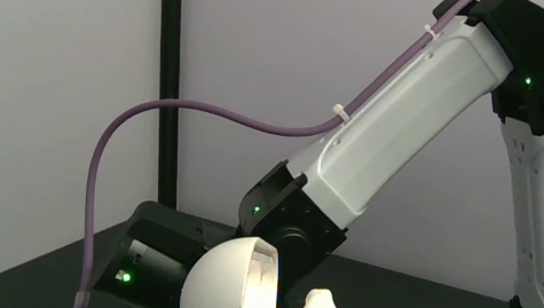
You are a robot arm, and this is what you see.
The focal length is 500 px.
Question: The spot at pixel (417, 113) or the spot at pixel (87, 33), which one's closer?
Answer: It's the spot at pixel (417, 113).

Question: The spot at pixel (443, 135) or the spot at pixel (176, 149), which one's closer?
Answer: It's the spot at pixel (443, 135).

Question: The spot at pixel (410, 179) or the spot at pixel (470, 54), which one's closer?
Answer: It's the spot at pixel (470, 54).

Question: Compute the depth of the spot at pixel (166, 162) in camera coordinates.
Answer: It's 110.3 centimetres away.

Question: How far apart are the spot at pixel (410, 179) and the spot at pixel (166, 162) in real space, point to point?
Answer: The distance is about 53.1 centimetres.

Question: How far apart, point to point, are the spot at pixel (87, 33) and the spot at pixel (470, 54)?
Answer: Somewhere around 71.6 centimetres.

